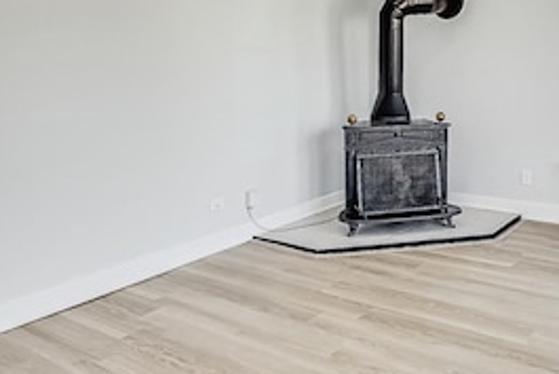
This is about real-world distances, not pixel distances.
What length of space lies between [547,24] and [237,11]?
2.43 metres

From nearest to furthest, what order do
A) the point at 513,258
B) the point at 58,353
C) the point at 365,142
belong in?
the point at 58,353 → the point at 513,258 → the point at 365,142

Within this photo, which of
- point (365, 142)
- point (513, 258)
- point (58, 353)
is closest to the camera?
point (58, 353)

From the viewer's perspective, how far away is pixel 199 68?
4214 millimetres

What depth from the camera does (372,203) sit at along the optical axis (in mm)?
4638

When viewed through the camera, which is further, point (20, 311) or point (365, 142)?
point (365, 142)

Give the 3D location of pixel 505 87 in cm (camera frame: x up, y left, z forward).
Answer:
(83, -191, 480)

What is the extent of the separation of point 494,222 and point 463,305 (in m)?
1.62

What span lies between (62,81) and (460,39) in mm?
3177

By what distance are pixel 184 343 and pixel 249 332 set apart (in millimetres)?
304

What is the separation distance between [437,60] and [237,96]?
188cm

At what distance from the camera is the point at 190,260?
4.30 metres

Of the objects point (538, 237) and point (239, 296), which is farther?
point (538, 237)

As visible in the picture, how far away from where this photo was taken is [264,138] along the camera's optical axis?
4.78 m

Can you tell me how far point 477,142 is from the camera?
5.08 metres

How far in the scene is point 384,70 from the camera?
4.86 metres

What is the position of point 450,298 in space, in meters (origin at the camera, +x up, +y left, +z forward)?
(-0.62, -0.97, 3.34)

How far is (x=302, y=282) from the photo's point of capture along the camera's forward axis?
3.80 m

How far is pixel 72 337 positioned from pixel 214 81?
1.87 meters

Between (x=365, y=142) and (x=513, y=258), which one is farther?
(x=365, y=142)

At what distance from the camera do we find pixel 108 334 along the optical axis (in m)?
3.27

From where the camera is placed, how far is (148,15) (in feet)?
12.7

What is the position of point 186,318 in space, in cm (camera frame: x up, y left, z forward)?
(-67, 45, 339)
